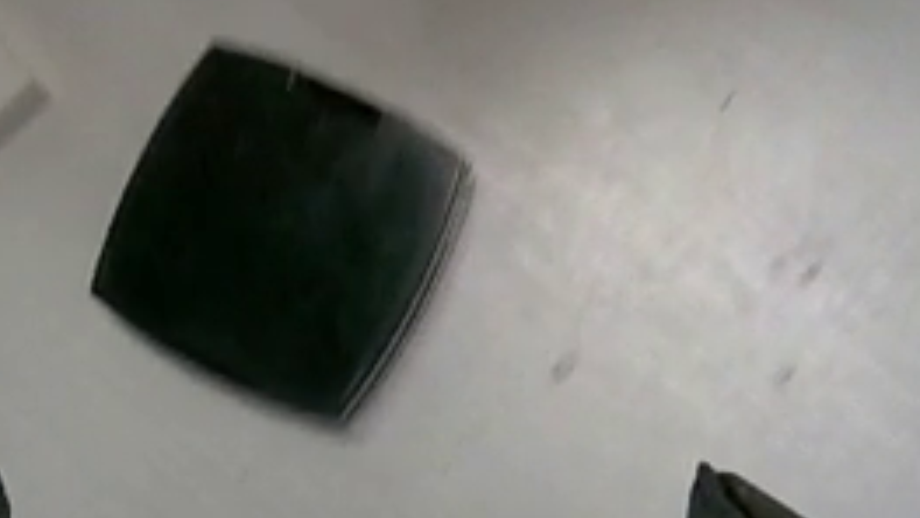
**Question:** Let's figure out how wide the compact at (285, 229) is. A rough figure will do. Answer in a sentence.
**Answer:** A grasp on the compact at (285, 229) requires a jaw opening of about 7 centimetres.

